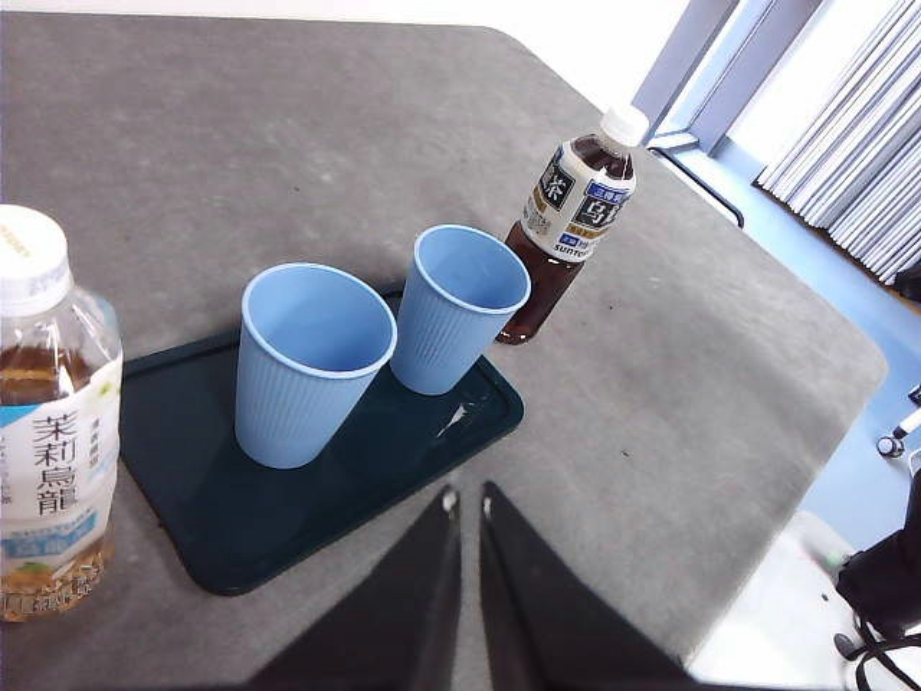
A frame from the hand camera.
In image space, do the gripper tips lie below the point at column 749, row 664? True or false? false
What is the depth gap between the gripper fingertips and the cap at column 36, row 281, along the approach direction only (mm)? 75 mm
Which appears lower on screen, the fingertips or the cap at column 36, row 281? the fingertips
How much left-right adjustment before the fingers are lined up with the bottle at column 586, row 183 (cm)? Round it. 8 cm right
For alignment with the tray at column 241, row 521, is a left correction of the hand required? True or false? true
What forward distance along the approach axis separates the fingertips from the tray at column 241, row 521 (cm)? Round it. 21 cm
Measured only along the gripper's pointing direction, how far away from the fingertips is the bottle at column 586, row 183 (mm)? 366 mm
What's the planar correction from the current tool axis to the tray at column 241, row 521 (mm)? 132 mm left / 152 mm down
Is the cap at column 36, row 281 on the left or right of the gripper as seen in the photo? left
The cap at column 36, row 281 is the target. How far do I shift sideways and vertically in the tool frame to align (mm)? 124 mm left / 23 mm up
